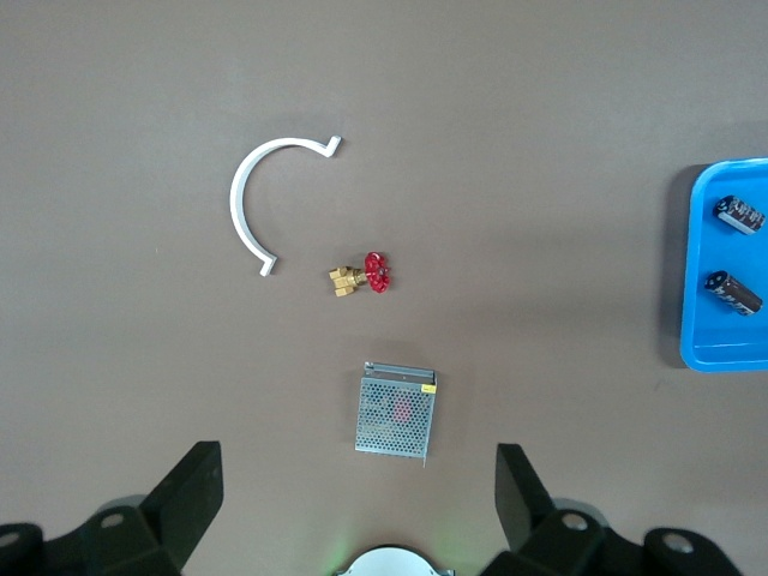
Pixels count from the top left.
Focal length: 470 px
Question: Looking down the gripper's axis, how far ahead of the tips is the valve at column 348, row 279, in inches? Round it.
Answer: 17 inches

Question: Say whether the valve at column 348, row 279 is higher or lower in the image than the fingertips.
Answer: Higher

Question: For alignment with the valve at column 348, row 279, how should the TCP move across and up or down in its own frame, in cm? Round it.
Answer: Left: 4 centimeters, up: 4 centimeters

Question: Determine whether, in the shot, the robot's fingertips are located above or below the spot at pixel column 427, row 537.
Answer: Above

